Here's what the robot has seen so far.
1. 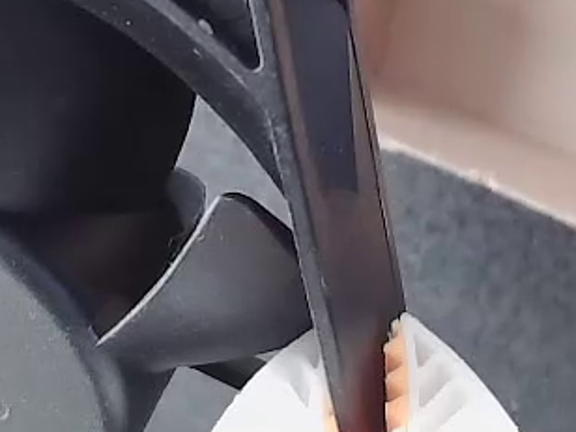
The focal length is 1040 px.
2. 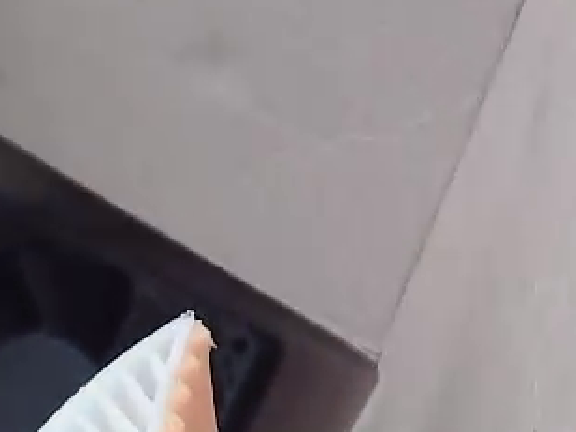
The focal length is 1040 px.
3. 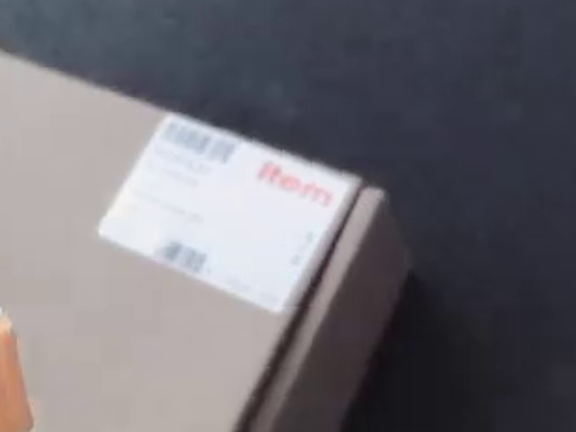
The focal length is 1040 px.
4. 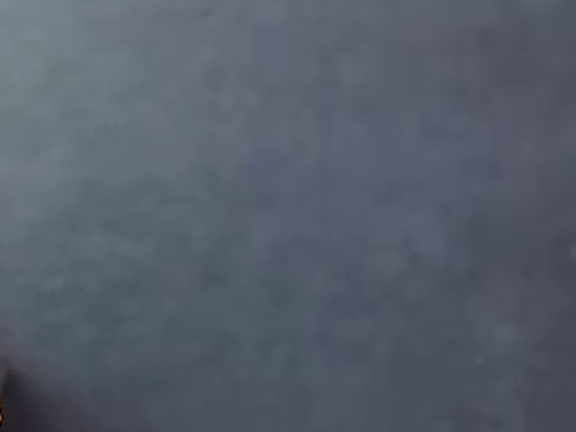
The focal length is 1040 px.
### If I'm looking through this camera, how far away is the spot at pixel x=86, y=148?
around 48.1 cm

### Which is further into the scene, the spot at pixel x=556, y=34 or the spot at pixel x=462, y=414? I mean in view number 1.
the spot at pixel x=556, y=34

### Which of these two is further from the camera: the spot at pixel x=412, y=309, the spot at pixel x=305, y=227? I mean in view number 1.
the spot at pixel x=412, y=309

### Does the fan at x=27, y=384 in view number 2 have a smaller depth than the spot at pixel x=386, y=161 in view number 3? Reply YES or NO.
YES

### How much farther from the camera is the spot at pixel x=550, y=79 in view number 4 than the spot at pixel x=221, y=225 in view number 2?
27.7 cm

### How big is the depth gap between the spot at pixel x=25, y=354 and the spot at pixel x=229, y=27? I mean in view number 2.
around 7.7 cm

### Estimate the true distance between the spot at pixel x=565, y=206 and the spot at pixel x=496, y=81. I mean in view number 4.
around 9.4 cm

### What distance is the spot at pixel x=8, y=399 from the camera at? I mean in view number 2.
around 26.1 cm

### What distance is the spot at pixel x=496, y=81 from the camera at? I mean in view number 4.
around 48.0 cm

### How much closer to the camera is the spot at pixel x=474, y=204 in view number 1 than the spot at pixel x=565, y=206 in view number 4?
6.7 cm

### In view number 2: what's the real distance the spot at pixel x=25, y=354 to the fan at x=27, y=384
around 0.8 cm

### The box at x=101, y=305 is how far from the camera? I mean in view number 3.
around 31.5 cm

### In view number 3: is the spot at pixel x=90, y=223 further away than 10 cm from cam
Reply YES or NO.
YES

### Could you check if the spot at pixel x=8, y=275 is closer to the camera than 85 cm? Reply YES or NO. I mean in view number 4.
YES

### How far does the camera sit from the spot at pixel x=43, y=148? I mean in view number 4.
around 48.7 cm

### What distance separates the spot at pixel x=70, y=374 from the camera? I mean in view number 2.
around 25.9 cm

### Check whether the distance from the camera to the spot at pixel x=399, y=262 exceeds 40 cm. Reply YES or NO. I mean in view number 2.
NO

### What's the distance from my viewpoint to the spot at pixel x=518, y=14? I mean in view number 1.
around 32.7 cm

